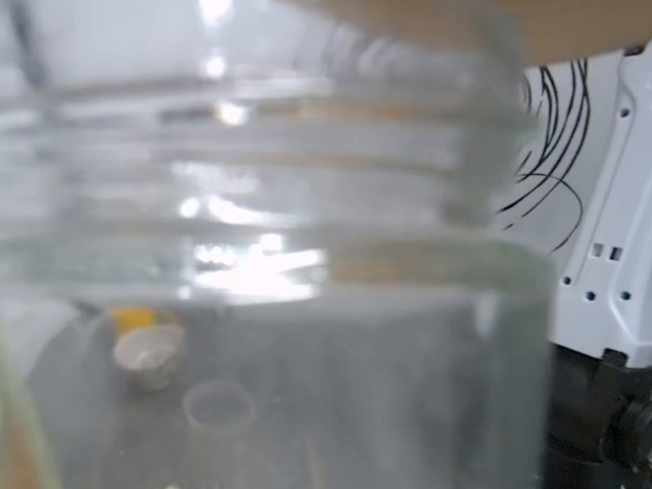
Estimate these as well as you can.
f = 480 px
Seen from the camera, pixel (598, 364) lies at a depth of 0.401 meters.
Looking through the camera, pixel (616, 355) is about 0.396 meters away.
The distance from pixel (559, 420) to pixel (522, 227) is 0.343 meters.
